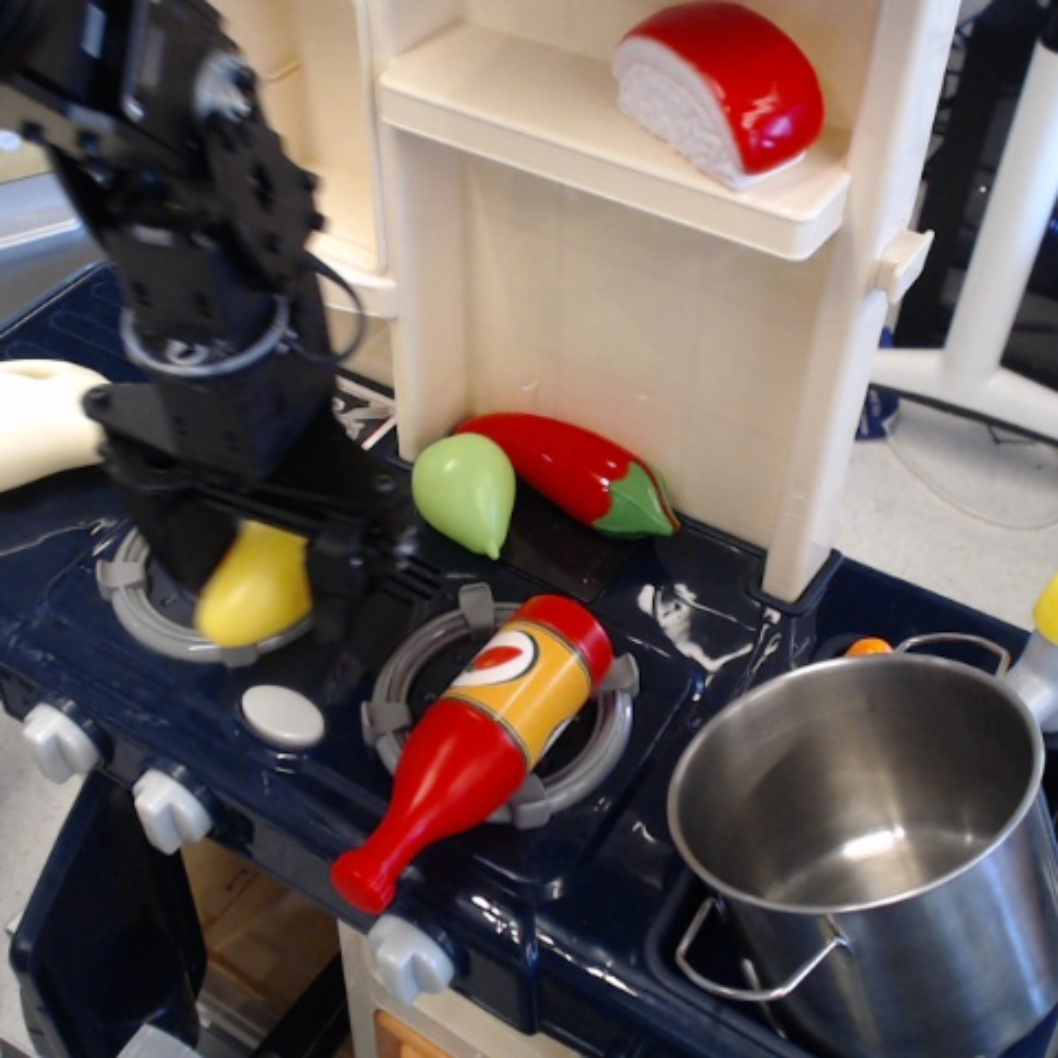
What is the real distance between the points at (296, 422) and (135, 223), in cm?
8.2
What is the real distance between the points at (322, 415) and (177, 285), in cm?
7.0
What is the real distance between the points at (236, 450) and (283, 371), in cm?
2.5
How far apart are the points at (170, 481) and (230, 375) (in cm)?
7.1
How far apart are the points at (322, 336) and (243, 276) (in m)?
0.05
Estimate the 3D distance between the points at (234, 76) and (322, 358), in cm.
10.2
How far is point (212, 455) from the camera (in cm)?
36.6
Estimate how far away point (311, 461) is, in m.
0.37
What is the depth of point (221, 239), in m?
0.31
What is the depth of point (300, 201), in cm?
33.5
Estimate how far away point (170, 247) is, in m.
0.31
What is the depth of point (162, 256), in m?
0.31
